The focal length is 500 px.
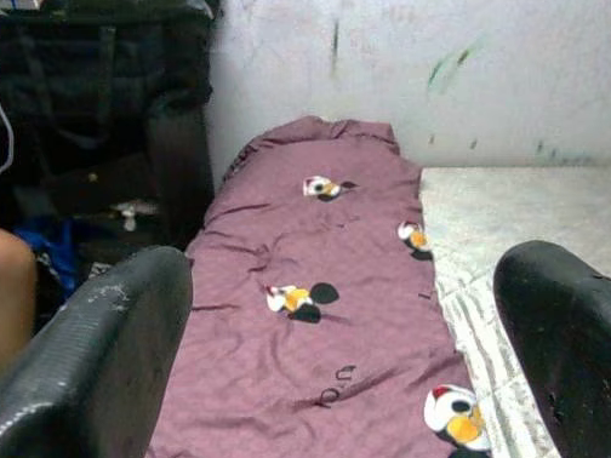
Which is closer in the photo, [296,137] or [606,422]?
[606,422]

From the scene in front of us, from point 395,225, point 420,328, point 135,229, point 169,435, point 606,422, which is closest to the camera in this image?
point 606,422

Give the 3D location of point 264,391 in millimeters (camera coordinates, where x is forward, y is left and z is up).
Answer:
(599, 49, -198)

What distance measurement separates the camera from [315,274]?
0.843 meters

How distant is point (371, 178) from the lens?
1.177 metres

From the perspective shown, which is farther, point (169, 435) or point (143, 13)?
point (143, 13)

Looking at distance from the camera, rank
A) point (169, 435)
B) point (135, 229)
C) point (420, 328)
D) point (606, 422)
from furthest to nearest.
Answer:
point (135, 229)
point (420, 328)
point (169, 435)
point (606, 422)

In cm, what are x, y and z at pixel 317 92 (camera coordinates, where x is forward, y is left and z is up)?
(134.2, -3.2, 36.7)

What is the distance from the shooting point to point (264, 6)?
50.09 inches

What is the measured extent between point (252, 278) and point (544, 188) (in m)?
0.773

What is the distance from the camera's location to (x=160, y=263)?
8.8 cm

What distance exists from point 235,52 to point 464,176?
68.4 cm

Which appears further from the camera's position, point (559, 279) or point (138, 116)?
point (138, 116)

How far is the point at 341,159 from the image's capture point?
1229mm

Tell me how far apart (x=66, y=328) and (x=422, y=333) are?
0.652m

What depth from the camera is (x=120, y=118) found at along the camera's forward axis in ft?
3.389

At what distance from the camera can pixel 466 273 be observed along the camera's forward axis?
854 millimetres

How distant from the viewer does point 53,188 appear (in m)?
1.161

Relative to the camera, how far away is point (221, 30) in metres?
1.306

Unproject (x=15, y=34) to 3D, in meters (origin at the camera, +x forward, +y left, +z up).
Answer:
(0.994, 0.573, 0.384)

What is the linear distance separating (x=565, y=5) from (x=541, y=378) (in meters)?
1.378

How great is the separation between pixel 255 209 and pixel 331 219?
17.4 centimetres

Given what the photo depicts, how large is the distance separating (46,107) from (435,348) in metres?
0.901
